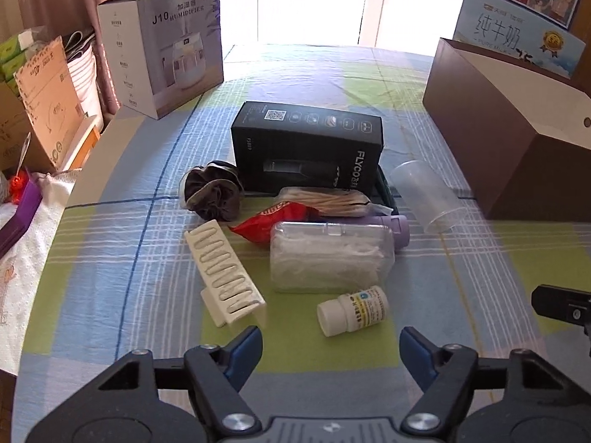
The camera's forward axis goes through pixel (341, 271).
### Determine the 3D coordinates of the small white pill bottle in the camera frame, defined as x right, y down, z forward, and express them in cm.
[2.4, 3.6, 21.6]

### What is the position of the cup in cm, measured from the camera along the axes x right, y down, z forward?
[9.4, -4.7, 27.5]

